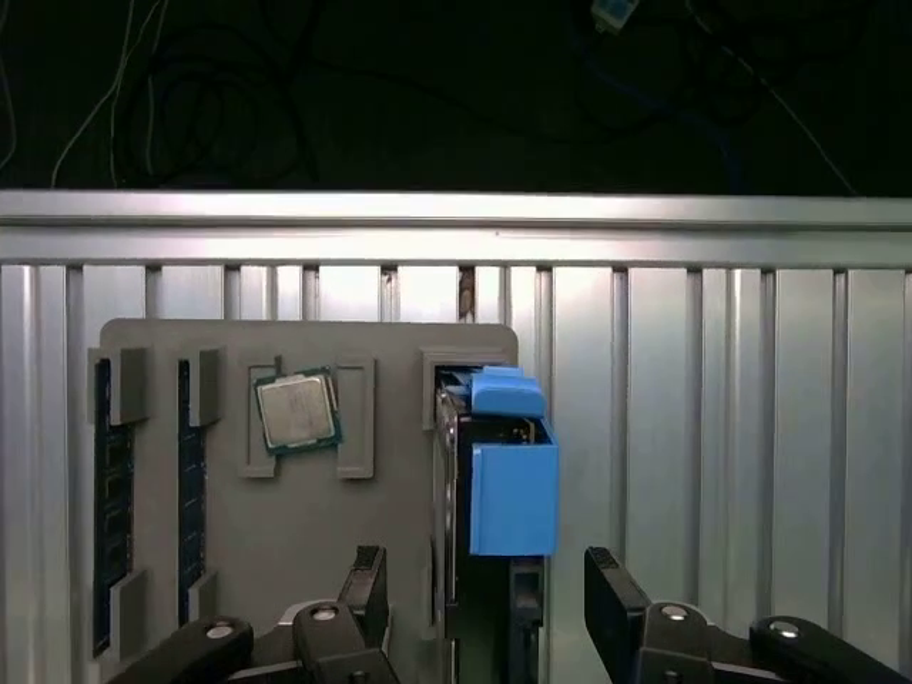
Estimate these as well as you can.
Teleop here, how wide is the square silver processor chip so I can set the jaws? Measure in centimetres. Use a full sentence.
In reality, the square silver processor chip is 3.4 centimetres wide.
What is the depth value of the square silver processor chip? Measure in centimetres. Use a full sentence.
Seen from the camera, the square silver processor chip lies at a depth of 26.8 centimetres.
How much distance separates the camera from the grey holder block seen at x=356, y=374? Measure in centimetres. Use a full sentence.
The depth at the grey holder block seen at x=356, y=374 is 27.3 centimetres.
